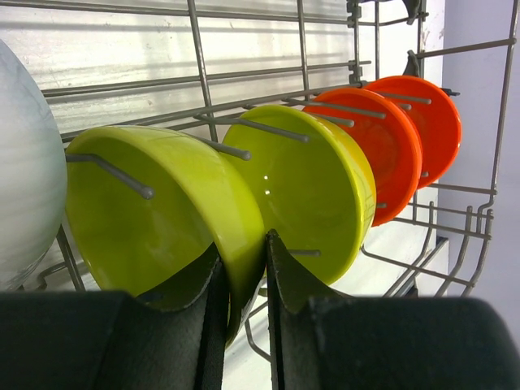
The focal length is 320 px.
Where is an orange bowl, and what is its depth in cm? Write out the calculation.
Position in the image: (388, 142)
Edges: (341, 88), (408, 201)
Size in the image = sqrt((408 - 341)^2 + (201 - 88)^2) = 131 px
Real size: about 9.6 cm
Distance = focal length * real size / size in the image = 320 * 9.6 / 131 = 23.5 cm
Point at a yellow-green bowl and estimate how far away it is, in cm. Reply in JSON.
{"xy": [134, 240], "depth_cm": 18.1}
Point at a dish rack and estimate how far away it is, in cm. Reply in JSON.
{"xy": [475, 236], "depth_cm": 34.5}
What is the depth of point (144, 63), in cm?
21.1
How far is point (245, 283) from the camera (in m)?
0.119
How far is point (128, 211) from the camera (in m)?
0.177
